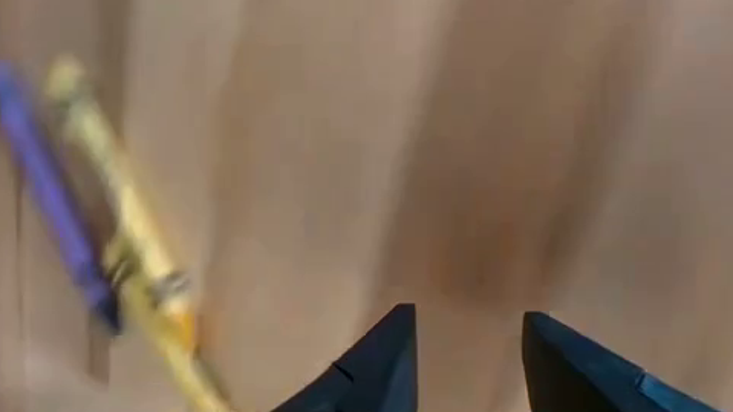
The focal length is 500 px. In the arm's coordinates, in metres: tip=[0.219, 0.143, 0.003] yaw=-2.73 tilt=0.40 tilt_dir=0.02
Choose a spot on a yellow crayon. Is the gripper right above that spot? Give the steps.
Yellow crayon: at (84, 127)
Spot straight below the gripper: (500, 309)
Offset right in the image: about -0.130 m
Offset up in the image: about 0.044 m
Image right, in the arm's axes = (cos(yaw), sin(yaw)) = (cos(-2.73), sin(-2.73)) = (-0.916, -0.400)
Image up, in the arm's axes = (-sin(yaw), cos(yaw)) = (0.400, -0.916)
Move = offset right * image right + offset up * image up = -0.130 * (-0.916, -0.400) + 0.044 * (0.400, -0.916) = (0.137, 0.012) m
Target = tip + move = (0.219, 0.143) + (0.137, 0.012) = (0.356, 0.155) m
Length of the move = sqrt(0.137^2 + 0.012^2) = 0.138 m
Lined up (within 0.02 m)? 0.138 >= 0.02, so no
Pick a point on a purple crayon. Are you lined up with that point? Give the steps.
Purple crayon: at (3, 92)
Spot straight below the gripper: (500, 309)
Offset right in the image: about -0.164 m
Offset up in the image: about 0.055 m
Image right, in the arm's axes = (cos(yaw), sin(yaw)) = (cos(-2.73), sin(-2.73)) = (-0.916, -0.400)
Image up, in the arm's axes = (-sin(yaw), cos(yaw)) = (0.400, -0.916)
Move = offset right * image right + offset up * image up = -0.164 * (-0.916, -0.400) + 0.055 * (0.400, -0.916) = (0.172, 0.015) m
Target = tip + move = (0.219, 0.143) + (0.172, 0.015) = (0.391, 0.158) m
Length of the move = sqrt(0.172^2 + 0.015^2) = 0.173 m
Lined up (within 0.02 m)? 0.173 >= 0.02, so no
